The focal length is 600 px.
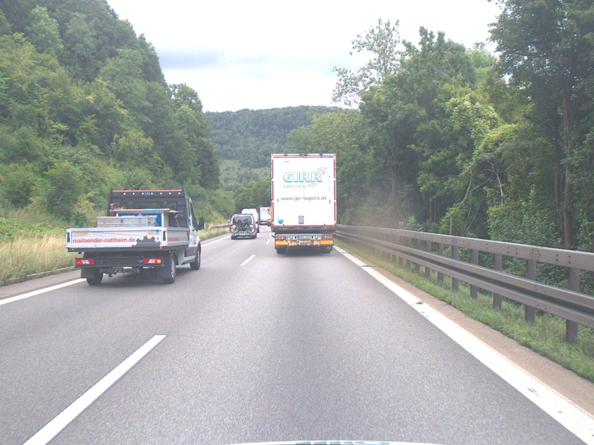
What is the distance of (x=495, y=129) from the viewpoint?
2944 cm

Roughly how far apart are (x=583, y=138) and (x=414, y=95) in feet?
61.1

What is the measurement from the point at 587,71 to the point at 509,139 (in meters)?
10.7

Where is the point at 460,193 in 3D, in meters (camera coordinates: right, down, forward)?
(8.34, -1.43, 30.38)

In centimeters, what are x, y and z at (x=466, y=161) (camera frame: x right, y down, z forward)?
(843, -289, 2957)

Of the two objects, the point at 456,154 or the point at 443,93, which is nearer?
the point at 456,154

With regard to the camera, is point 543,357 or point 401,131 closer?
point 543,357

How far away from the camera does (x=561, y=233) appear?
1972 centimetres

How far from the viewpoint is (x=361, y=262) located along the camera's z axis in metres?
20.9

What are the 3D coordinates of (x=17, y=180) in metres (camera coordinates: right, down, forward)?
(-27.64, -3.98, 59.92)

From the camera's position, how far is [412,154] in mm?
40254

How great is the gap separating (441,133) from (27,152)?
51.5 meters

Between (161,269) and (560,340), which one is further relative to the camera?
(161,269)

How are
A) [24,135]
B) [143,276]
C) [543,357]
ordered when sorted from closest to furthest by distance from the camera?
[543,357]
[143,276]
[24,135]

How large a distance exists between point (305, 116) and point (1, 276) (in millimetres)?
43650

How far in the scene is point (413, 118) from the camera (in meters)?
33.4

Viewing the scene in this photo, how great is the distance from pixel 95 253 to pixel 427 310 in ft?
21.8

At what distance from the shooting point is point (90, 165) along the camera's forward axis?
79960mm

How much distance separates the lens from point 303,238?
76.5 feet

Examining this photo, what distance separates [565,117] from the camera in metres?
17.8

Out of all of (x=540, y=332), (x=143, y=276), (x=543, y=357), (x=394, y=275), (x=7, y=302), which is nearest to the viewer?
(x=543, y=357)

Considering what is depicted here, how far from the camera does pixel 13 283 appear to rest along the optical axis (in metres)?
14.4

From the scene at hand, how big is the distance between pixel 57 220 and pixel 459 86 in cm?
2288
